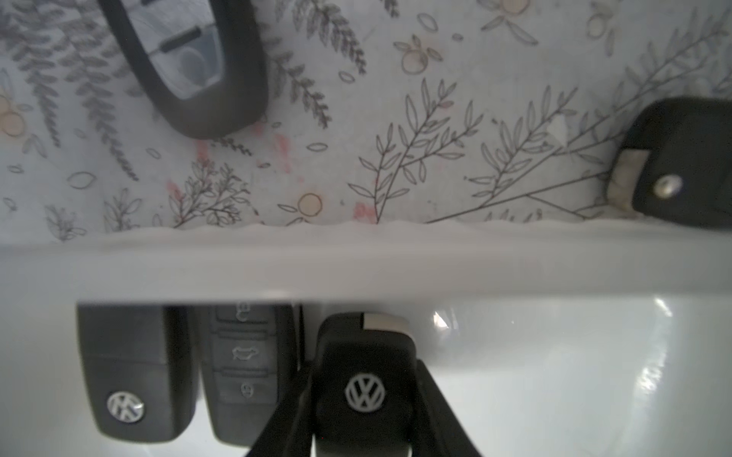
Question: what depth is the black car key at x=365, y=357 at
(A) 0.337 metres (B) 0.161 metres (C) 0.077 metres (D) 0.037 metres
Answer: C

Question: Estimate depth: the point at x=326, y=53.
(A) 0.156 metres (B) 0.082 metres
Answer: B

Question: Distance of the point at x=158, y=156 from the lens?
(A) 0.394 metres (B) 0.091 metres (C) 0.189 metres (D) 0.821 metres
Answer: B

Question: Where along the depth axis is the point at x=138, y=148, counting from the camera?
(A) 0.045 metres (B) 0.023 metres (C) 0.012 metres (D) 0.090 metres
Answer: D

Question: In the actual world, the black car key at x=365, y=357 is how far from the point at x=574, y=95?
(A) 0.304 metres (B) 0.177 metres (C) 0.103 metres
Answer: C

